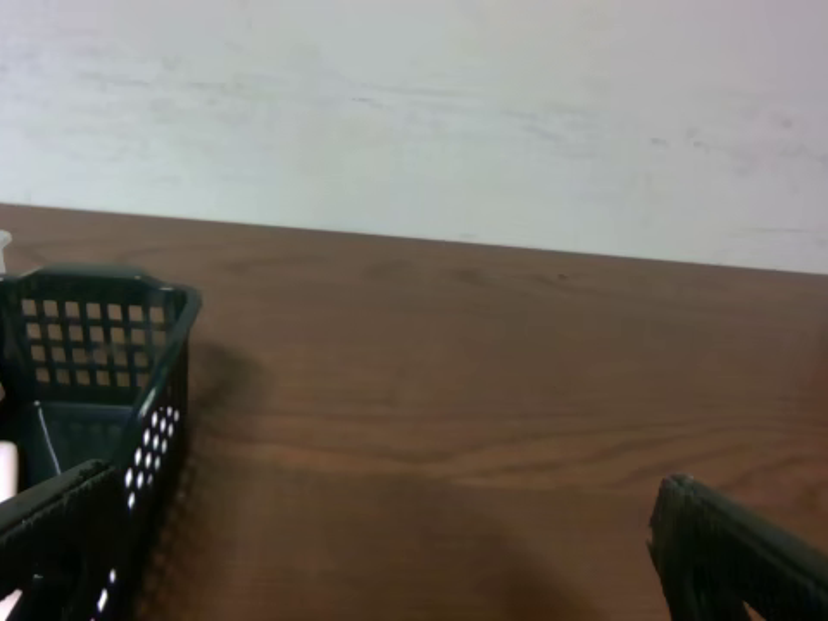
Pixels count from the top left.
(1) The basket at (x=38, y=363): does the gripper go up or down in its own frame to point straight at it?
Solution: To aim directly at the basket at (x=38, y=363), the end effector must shift, in its own frame, down.
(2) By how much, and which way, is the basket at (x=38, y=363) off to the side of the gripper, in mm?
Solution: Measured left/right from the fingertips, the basket at (x=38, y=363) sits 207 mm to the left.
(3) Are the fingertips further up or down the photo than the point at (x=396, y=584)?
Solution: In the photo, the fingertips appear further up.
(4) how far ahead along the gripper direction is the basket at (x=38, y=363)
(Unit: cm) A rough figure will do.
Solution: Along the tool axis, the basket at (x=38, y=363) sits beyond the tool tip by 21 cm.
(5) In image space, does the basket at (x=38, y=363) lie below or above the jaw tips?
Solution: In the image, the basket at (x=38, y=363) is above the jaw tips.
